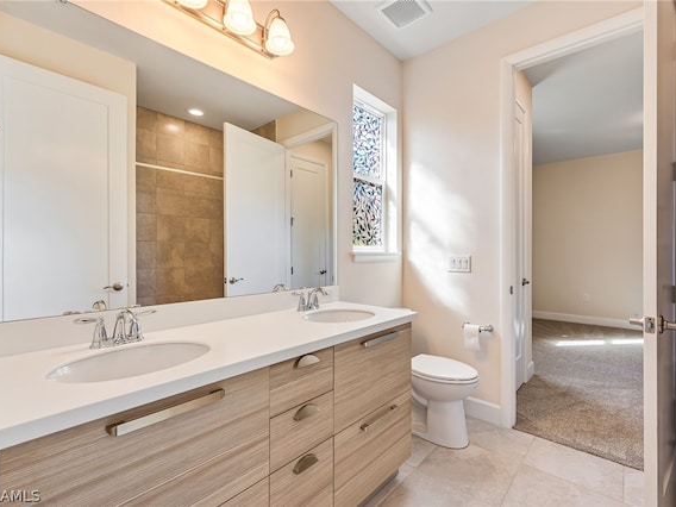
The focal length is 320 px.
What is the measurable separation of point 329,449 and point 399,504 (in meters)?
0.58

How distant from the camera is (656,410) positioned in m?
1.02

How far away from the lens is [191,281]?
1.38 m

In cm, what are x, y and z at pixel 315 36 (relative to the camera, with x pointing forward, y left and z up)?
(194, 13, 131)

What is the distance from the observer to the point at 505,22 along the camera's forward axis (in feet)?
6.88

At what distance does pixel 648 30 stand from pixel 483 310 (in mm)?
1589

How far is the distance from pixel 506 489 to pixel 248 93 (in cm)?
229

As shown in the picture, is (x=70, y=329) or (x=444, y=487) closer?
(x=70, y=329)

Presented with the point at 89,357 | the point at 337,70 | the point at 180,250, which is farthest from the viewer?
the point at 337,70

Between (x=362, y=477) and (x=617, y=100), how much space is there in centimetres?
395

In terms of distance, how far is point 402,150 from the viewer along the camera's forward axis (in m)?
2.61

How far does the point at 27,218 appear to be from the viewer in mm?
1008

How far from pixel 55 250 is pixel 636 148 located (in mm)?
6217

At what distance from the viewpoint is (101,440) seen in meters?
0.68

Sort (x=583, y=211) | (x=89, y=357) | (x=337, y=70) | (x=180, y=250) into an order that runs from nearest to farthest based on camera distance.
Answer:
(x=89, y=357) → (x=180, y=250) → (x=337, y=70) → (x=583, y=211)

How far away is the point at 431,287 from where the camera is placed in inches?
96.8

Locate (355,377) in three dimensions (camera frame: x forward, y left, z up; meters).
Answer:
(1.29, -0.07, -0.50)

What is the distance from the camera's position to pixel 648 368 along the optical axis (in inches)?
40.5

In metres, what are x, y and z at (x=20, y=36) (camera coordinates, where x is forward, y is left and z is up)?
(1.02, 1.00, 0.69)

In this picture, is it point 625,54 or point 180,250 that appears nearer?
point 180,250

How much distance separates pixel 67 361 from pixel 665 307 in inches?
77.7

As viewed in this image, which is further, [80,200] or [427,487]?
[427,487]

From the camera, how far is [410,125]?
257 centimetres
